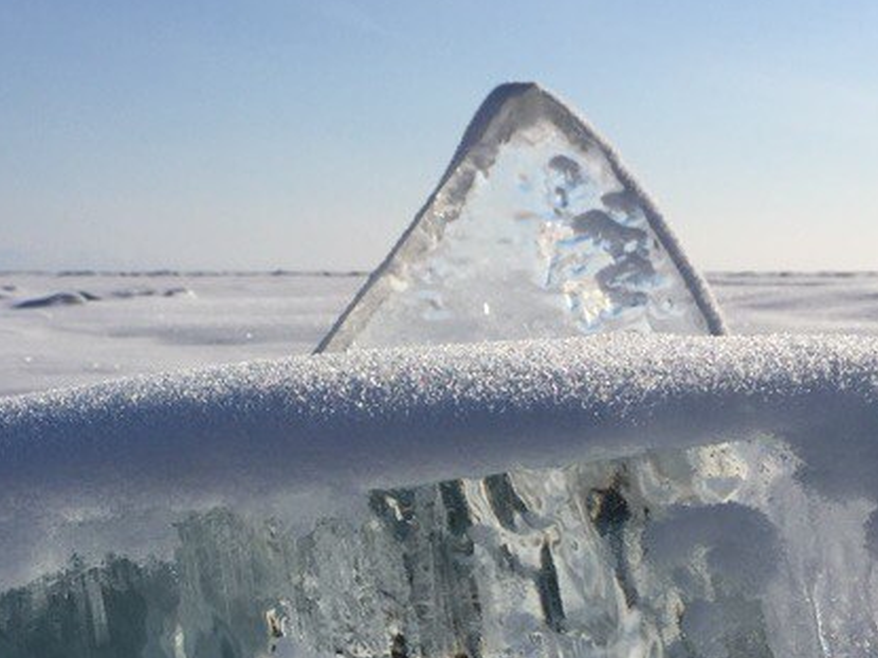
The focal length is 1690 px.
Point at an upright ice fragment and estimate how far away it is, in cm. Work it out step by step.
Pixel: (532, 242)
Endpoints: (341, 314), (663, 225)
Span in pixels = √((663 − 341)² + (314 − 225)²) = 334 px
Real span ≈ 28.0 cm
Distance from the camera = focal length × real span / span in pixels = 1690 × 28.0 / 334 = 141.7 cm
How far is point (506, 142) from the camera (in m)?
1.43
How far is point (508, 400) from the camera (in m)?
0.83
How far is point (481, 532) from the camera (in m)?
0.90
